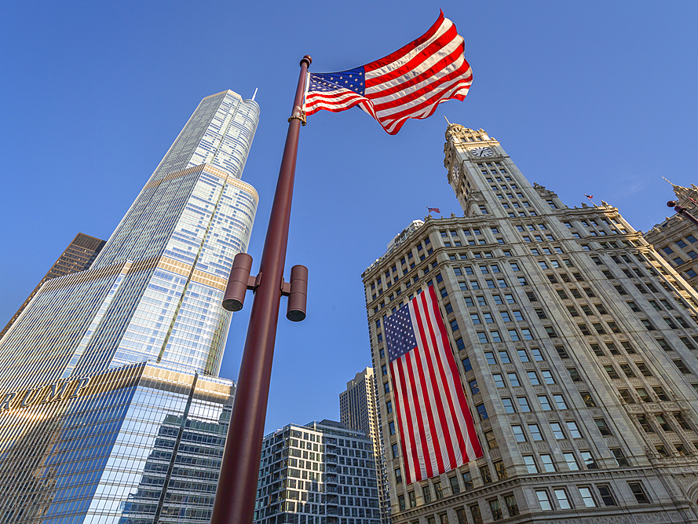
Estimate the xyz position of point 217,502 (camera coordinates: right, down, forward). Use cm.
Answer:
(-195, 356, 642)

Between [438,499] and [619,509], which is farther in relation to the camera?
[438,499]

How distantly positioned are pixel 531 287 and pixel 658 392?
21.2 meters

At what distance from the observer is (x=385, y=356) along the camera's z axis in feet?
229

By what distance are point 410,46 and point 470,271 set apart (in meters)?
49.7

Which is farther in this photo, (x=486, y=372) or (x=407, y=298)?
(x=407, y=298)

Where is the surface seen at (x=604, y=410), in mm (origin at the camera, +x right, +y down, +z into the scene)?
(30425, 17633, 49522)

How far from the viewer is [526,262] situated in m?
69.7

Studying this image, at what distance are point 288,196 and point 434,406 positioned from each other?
159 feet

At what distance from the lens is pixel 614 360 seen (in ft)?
181

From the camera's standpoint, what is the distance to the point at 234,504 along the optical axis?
6263 mm

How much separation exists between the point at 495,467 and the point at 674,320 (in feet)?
116

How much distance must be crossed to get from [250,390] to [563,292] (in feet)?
222

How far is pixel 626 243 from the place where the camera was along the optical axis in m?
72.2

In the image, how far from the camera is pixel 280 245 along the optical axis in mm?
10044

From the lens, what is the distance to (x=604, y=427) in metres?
48.3

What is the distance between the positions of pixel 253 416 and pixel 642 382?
60928 mm

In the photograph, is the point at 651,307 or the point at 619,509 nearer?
the point at 619,509

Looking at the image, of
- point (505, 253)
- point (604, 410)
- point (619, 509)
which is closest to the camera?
point (619, 509)

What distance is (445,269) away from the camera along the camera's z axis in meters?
69.0

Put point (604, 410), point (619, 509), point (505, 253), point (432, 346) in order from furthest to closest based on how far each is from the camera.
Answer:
point (505, 253) > point (432, 346) > point (604, 410) > point (619, 509)

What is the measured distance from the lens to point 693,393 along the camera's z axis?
5026 centimetres

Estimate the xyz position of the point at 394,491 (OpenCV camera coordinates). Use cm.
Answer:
(604, 3027, 5618)
